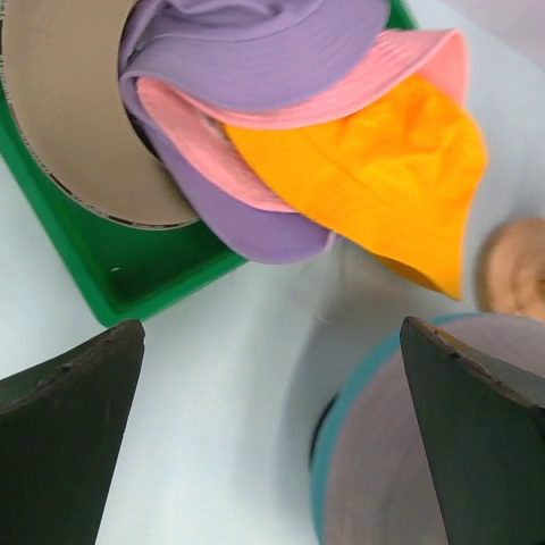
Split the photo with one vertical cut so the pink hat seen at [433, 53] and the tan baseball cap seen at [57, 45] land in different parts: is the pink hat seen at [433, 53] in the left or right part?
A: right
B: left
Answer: A: right
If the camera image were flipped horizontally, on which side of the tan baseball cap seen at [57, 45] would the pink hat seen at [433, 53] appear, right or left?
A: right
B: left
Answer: B: left
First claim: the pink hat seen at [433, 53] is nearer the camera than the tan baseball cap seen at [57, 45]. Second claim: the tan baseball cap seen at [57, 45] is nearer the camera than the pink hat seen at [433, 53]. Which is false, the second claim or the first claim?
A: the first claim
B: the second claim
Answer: A: the first claim
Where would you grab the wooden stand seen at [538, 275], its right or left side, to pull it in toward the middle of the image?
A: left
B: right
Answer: A: left
